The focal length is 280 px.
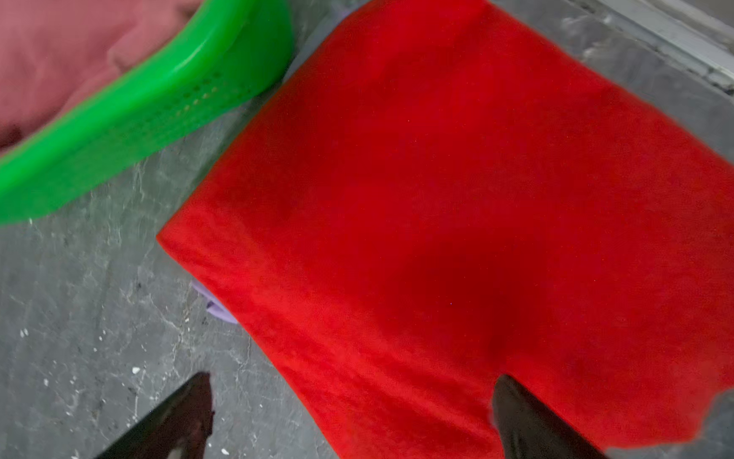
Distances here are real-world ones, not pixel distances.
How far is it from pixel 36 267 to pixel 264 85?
0.978 feet

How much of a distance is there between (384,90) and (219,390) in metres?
0.241

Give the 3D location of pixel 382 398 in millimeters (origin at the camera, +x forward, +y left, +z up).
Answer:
(158, -8, -87)

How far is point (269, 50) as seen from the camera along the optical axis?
0.158m

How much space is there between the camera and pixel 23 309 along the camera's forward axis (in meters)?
0.275

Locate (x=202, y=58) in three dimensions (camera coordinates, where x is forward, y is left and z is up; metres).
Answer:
(0.104, 0.063, 0.061)

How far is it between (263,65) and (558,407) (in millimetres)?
231

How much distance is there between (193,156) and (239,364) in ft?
0.515

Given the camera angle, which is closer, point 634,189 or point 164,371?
point 634,189

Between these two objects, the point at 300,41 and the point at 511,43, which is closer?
the point at 511,43

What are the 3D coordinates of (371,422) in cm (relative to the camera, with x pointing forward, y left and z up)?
(16.0, -0.2, -10.1)

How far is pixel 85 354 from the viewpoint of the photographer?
259 mm

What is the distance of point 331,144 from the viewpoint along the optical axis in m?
0.149

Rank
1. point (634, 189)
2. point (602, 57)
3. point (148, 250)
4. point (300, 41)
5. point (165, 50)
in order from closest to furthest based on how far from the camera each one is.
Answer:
point (165, 50) < point (634, 189) < point (602, 57) < point (300, 41) < point (148, 250)

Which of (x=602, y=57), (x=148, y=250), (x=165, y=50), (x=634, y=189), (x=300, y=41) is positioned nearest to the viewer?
(x=165, y=50)

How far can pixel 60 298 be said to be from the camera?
0.262 m

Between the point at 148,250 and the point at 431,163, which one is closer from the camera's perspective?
the point at 431,163

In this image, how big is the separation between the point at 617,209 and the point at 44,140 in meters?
0.259

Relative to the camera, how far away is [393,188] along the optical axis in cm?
14.9

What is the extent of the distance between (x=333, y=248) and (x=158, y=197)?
175mm

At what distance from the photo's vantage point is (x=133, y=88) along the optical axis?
0.108 meters

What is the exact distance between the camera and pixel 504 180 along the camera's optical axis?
14.4 cm

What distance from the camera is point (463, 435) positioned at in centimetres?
14.8
